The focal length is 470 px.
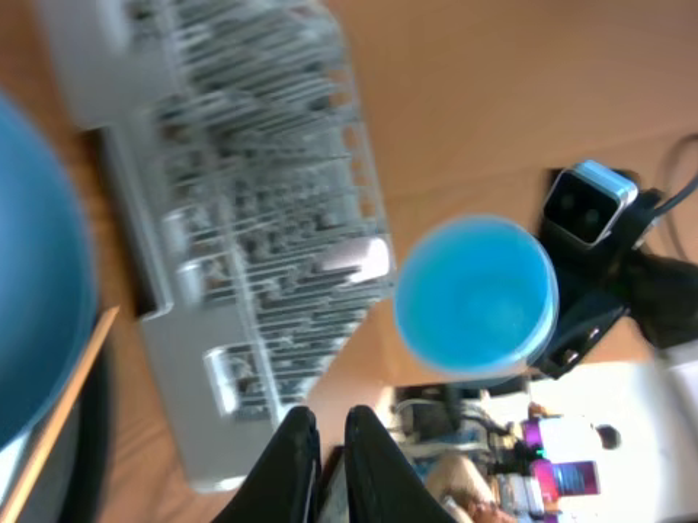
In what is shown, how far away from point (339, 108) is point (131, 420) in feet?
1.852

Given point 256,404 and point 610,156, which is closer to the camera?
point 256,404

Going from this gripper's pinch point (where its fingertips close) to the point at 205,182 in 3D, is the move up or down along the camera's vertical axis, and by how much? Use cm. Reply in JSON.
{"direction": "up", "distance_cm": 9.1}

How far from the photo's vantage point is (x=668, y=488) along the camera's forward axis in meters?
2.942

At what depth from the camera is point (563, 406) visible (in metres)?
2.984

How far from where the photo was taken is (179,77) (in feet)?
1.052

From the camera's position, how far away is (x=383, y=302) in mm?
1007

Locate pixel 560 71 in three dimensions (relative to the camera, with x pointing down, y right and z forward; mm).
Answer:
(-326, 362, 818)

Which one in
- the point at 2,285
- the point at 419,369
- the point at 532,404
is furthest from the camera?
the point at 532,404

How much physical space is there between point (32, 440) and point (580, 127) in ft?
2.899

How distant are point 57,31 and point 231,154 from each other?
8.61 inches

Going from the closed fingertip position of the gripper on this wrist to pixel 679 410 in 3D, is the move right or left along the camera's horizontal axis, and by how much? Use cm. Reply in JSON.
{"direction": "right", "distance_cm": 27.0}

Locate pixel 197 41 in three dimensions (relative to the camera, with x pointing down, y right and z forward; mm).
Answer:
(-172, -119, 362)

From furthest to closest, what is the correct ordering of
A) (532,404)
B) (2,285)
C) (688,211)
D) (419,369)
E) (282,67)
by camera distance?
(532,404) > (419,369) > (688,211) > (282,67) > (2,285)

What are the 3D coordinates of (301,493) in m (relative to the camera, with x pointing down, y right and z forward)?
(0.033, -0.007, 0.068)

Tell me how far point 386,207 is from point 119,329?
670mm

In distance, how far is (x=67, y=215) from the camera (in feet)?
0.892

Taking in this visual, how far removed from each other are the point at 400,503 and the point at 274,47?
61.9 cm

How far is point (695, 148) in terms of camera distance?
2.623 feet

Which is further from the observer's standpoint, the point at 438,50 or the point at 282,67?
the point at 438,50

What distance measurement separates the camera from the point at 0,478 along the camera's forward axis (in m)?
0.247

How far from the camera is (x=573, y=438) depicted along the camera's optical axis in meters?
2.813

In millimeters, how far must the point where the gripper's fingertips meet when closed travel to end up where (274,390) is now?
280

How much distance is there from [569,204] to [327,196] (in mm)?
492

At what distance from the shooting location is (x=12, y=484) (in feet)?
0.825

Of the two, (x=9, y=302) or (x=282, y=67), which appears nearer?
(x=9, y=302)

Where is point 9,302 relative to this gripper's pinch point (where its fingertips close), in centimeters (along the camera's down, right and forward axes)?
(-1.0, -19.1, 16.8)
